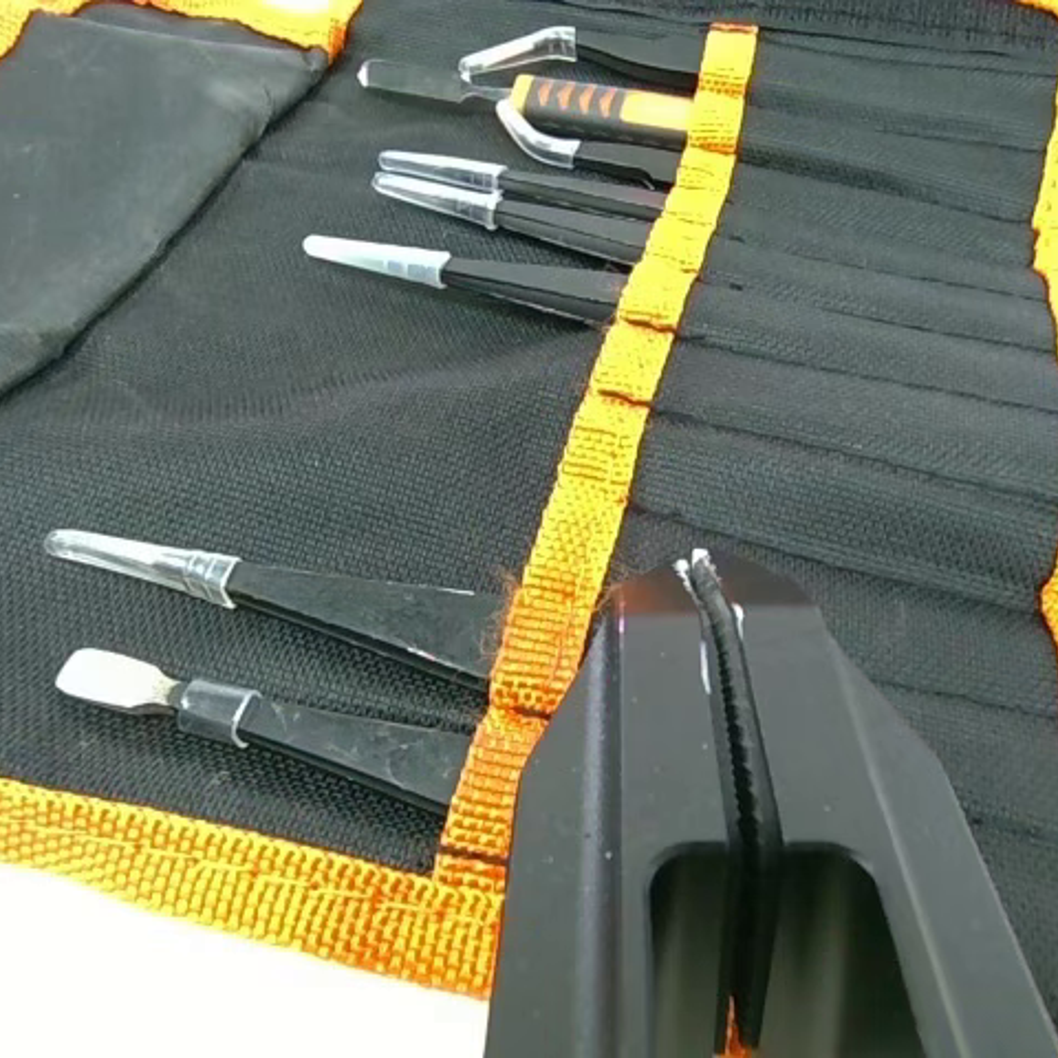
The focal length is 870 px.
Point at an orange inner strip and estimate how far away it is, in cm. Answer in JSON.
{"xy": [554, 605], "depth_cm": 10.5}
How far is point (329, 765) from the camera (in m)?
0.095
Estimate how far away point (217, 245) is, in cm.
15.2
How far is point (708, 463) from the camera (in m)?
0.120
